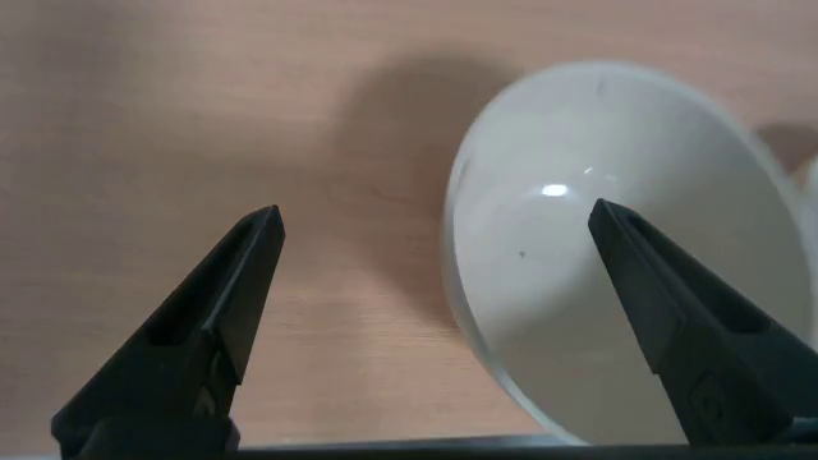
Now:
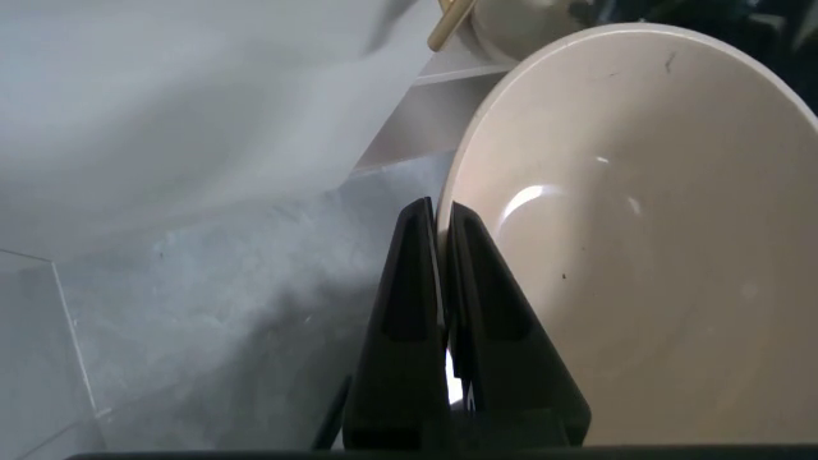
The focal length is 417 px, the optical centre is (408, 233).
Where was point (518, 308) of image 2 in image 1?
on the gripper
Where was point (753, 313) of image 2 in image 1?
out of view
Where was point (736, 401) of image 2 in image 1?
out of view
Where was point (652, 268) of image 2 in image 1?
out of view
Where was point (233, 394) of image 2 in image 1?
out of view
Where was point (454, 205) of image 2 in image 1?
on the gripper
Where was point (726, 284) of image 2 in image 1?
out of view
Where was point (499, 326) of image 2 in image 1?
on the gripper
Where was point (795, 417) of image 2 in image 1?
out of view
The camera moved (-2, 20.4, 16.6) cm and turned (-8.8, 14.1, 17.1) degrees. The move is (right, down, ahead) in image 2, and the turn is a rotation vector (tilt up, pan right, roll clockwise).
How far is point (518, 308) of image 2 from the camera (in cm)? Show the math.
Match in image 1: it moves with the camera, so can't triangulate
Depth by eye ≈ 8.5 cm
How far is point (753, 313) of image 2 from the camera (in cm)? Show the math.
Match in image 1: out of view, so can't triangulate
Depth by eye ≈ 14.9 cm
